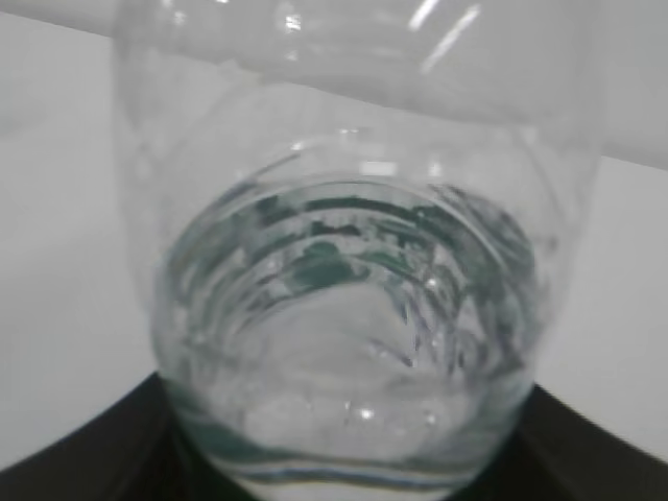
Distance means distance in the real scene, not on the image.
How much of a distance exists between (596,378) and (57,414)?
9.76 inches

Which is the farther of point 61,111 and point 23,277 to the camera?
point 61,111

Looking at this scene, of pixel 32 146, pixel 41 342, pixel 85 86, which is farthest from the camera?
pixel 85 86

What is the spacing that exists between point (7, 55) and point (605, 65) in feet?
1.999

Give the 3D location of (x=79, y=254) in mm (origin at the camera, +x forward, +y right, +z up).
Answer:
(315, -157, -14)

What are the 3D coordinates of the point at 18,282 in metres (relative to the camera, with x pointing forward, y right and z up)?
(0.295, -0.182, -0.029)

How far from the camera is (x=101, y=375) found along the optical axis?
244 millimetres

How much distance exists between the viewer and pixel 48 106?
1.571ft

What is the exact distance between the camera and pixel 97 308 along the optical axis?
28.0 centimetres

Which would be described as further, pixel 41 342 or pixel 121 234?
pixel 121 234

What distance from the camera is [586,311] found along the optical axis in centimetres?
28.4

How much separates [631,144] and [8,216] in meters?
0.474

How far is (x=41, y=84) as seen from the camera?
0.518m

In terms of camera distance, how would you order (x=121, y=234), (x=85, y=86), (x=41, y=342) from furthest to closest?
(x=85, y=86)
(x=121, y=234)
(x=41, y=342)

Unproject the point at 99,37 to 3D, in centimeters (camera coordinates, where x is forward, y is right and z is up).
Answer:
(64.0, -29.3, 24.1)

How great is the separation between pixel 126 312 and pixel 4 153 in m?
0.228

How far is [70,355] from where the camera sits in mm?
254

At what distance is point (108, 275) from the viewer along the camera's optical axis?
0.301m

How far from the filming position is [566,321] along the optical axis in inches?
10.91

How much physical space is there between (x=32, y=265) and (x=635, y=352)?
0.337 m

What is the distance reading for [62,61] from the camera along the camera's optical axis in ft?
1.866

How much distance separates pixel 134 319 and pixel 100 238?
3.25 inches

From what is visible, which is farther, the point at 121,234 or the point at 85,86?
the point at 85,86
